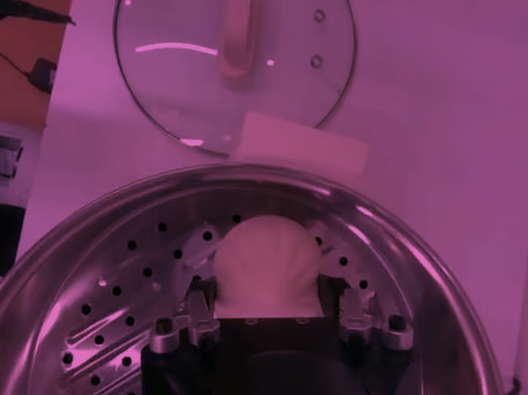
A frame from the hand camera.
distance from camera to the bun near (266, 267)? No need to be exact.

22 cm.

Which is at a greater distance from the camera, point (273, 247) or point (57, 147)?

Point (57, 147).

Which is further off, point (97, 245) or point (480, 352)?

Point (97, 245).

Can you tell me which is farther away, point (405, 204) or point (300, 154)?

Point (405, 204).

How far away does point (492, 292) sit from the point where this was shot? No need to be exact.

43 cm.

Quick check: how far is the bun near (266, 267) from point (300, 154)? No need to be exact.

7 cm.

